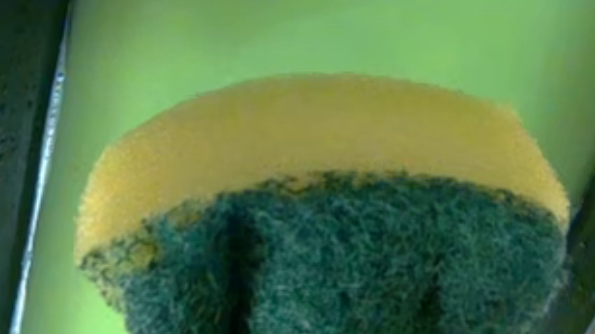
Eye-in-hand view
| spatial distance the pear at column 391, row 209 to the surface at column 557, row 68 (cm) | not in this picture |
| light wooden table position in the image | light wooden table not found |
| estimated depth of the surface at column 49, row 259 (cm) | 24 |
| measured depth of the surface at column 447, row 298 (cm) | 7 |
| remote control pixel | can't see any remote control |
